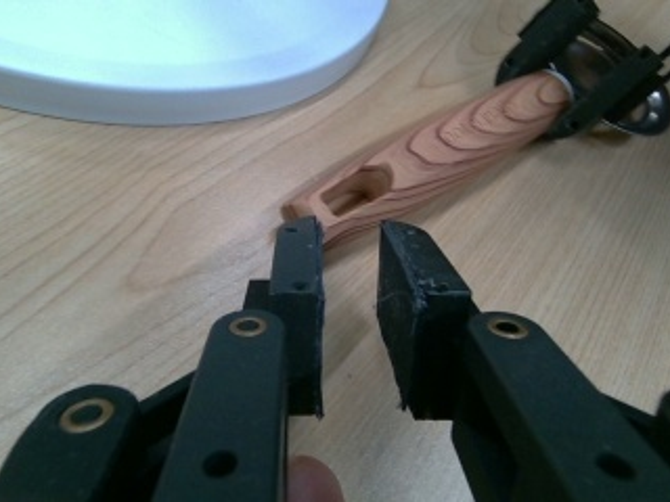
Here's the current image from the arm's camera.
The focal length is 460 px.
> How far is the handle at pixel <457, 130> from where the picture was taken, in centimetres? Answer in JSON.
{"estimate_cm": 13.9}
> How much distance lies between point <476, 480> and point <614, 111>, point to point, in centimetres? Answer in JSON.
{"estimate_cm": 15.5}
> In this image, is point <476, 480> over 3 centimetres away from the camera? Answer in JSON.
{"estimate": true}
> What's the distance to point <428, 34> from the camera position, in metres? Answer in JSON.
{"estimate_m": 0.191}
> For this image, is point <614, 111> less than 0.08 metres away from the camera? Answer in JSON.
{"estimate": false}
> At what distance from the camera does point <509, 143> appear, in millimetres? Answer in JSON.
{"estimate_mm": 149}
